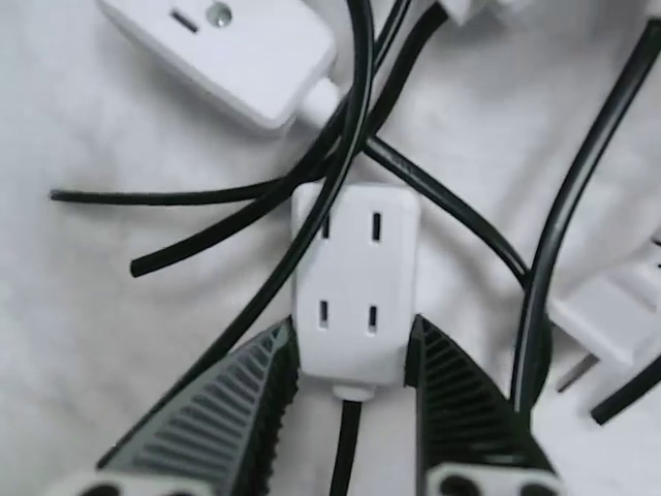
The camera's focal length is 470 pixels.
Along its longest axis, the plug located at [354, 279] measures 5.8 centimetres.
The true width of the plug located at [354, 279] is 3.0 centimetres.
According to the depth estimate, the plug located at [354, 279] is 11.5 centimetres from the camera.
